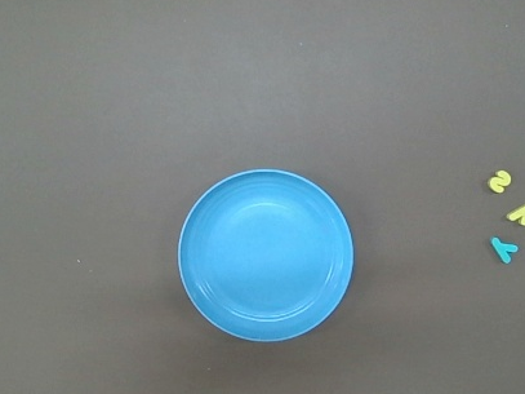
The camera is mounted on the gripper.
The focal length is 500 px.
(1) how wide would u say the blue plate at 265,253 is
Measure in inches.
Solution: 7.7 inches
